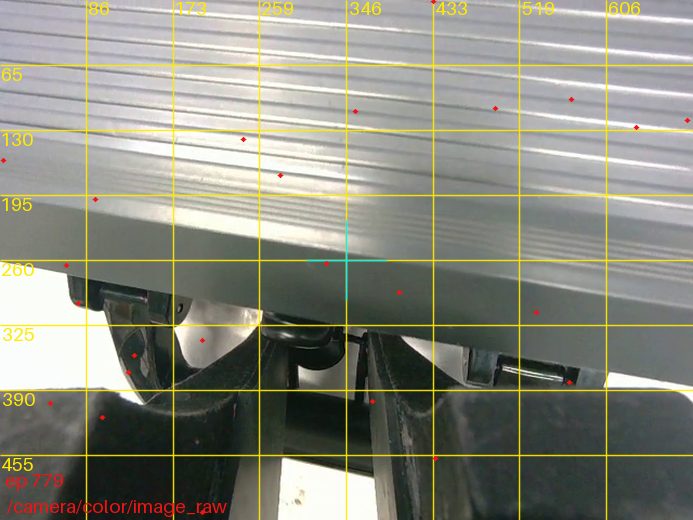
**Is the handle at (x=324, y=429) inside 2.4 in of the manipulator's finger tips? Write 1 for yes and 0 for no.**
1

